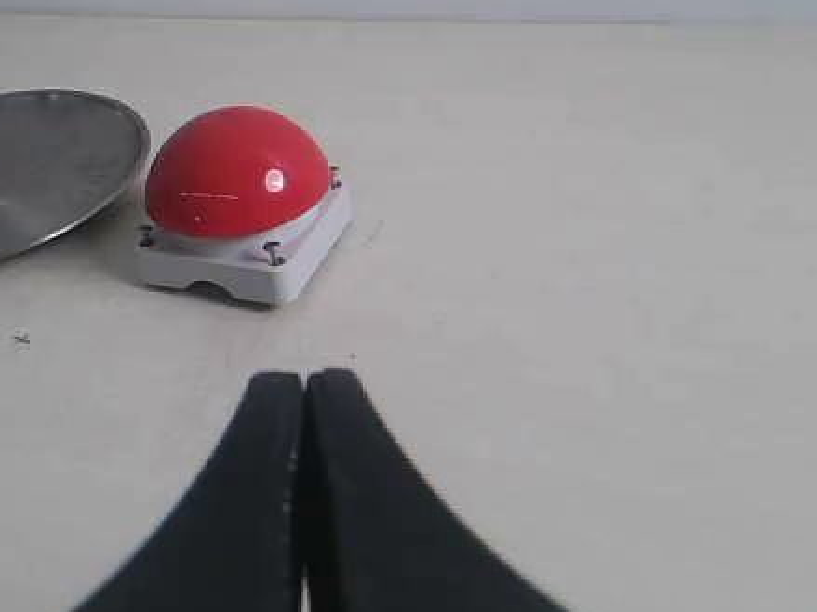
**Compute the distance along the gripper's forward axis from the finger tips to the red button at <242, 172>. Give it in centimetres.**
29.9

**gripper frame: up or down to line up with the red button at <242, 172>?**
down

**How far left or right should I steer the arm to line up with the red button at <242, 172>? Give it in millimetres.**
left by 22

